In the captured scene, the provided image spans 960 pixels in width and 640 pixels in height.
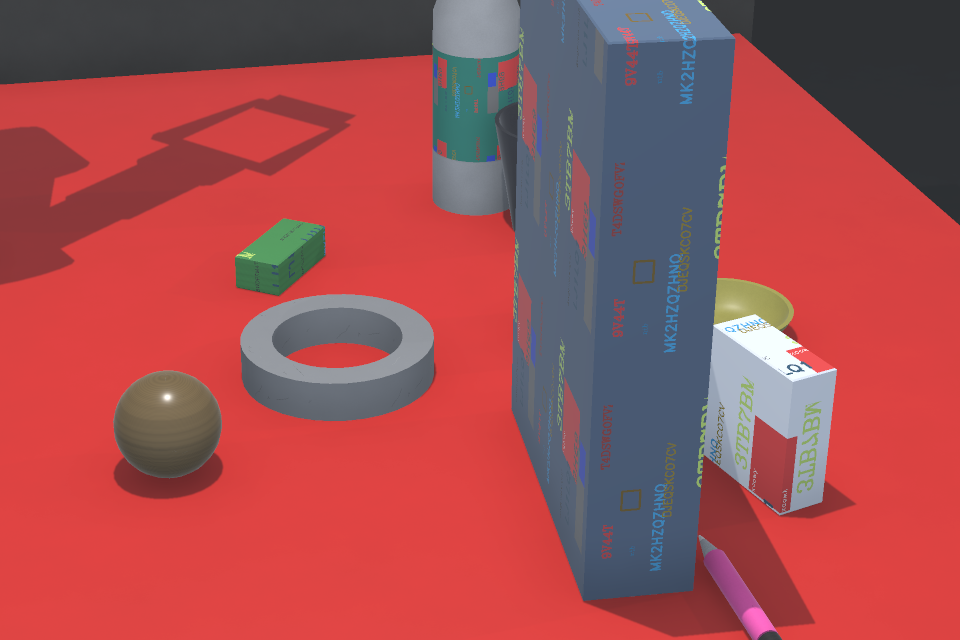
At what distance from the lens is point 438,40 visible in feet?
4.170

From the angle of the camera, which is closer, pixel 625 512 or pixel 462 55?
pixel 625 512

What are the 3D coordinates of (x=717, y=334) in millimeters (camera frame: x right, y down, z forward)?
(125, 8, 991)

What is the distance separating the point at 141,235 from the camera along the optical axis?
127.7 centimetres

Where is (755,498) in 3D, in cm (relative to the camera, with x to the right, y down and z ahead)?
(14.5, 9.4, 99.1)

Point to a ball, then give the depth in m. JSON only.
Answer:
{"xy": [167, 424], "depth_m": 0.968}

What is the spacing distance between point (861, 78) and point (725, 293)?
8.732ft

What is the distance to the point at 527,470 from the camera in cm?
101.3

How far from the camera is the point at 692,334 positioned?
2.785ft

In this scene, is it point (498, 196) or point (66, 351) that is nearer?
point (66, 351)

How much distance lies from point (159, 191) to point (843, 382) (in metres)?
0.519

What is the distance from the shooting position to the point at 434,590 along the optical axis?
0.913m

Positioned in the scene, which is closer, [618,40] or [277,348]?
[618,40]

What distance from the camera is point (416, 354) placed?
3.538 feet

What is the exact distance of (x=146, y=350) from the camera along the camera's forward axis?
44.48 inches

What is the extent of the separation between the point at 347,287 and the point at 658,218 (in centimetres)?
42.4

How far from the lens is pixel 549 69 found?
90.1 cm

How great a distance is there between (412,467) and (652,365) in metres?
0.207
